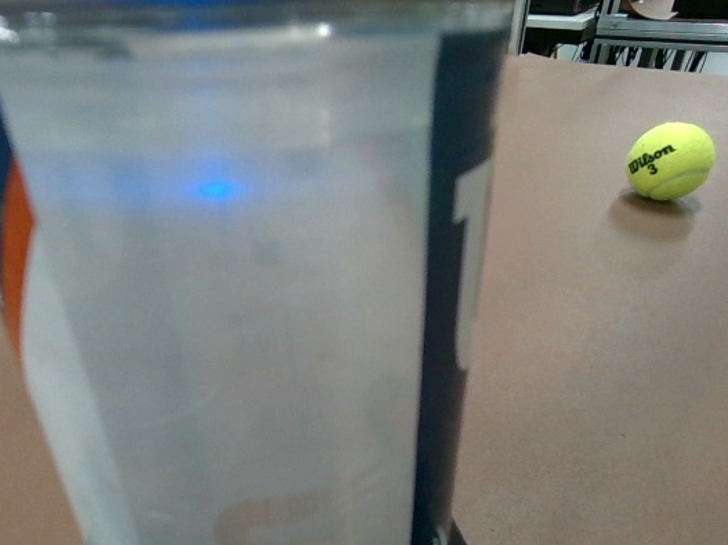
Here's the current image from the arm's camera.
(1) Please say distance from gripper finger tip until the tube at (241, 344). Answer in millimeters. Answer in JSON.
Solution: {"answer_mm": 111}
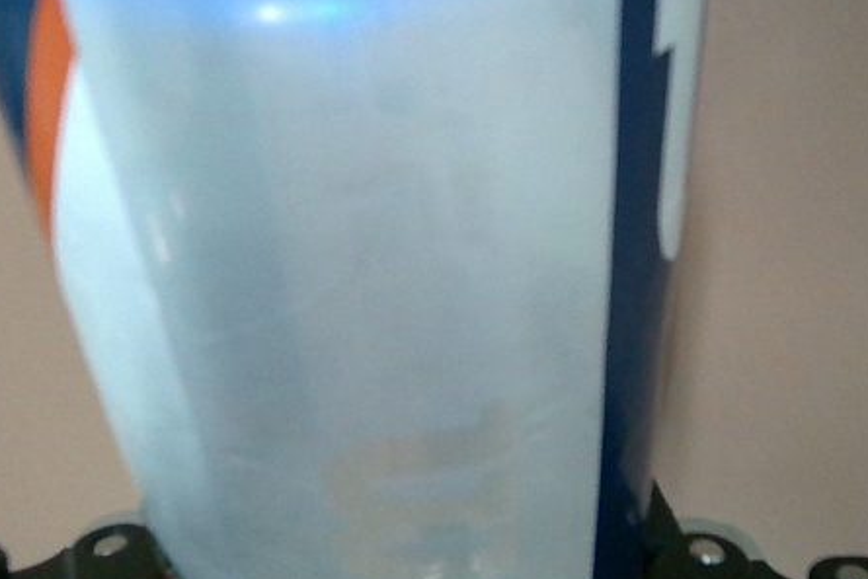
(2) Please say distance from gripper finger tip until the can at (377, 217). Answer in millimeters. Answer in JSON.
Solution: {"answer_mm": 82}
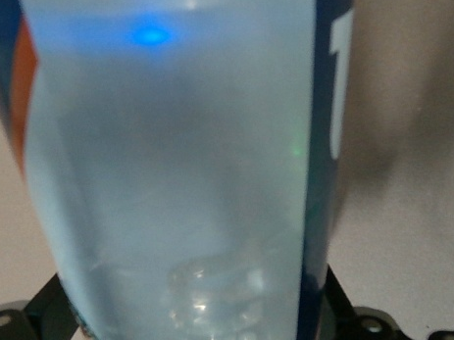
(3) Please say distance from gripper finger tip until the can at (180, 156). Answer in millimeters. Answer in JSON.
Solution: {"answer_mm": 79}
